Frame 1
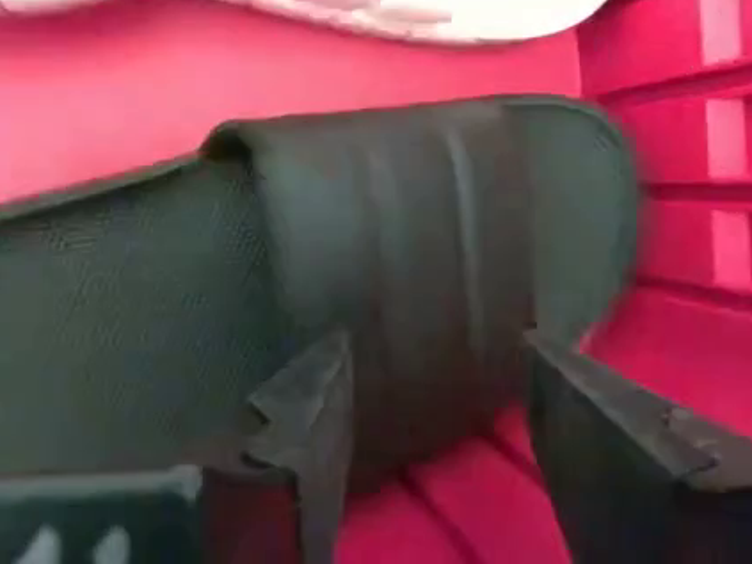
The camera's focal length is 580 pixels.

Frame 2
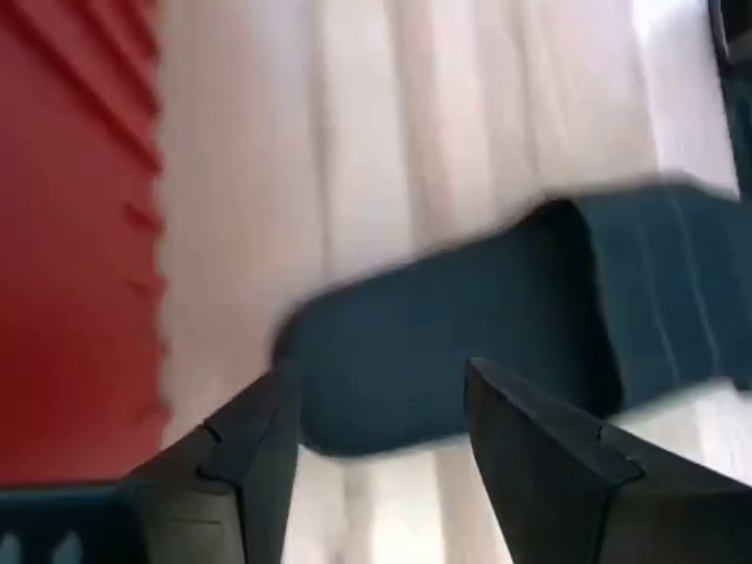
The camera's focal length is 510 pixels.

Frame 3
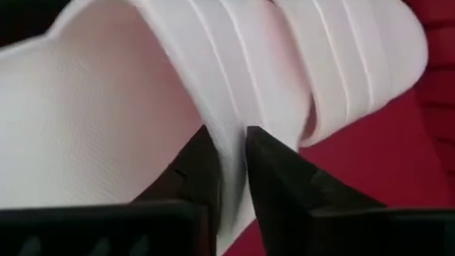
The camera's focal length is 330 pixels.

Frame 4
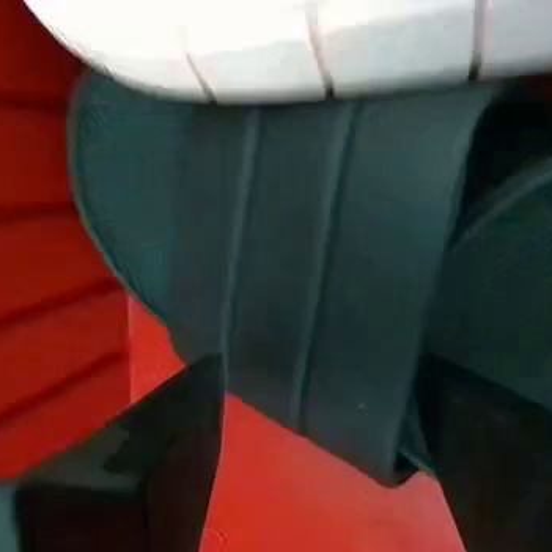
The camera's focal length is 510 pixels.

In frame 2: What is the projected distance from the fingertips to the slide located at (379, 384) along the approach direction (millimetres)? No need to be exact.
111
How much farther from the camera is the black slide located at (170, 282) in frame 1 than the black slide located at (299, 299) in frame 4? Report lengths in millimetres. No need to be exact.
25
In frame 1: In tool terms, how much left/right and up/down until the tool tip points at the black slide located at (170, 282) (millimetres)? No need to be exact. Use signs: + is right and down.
(-59, -4)
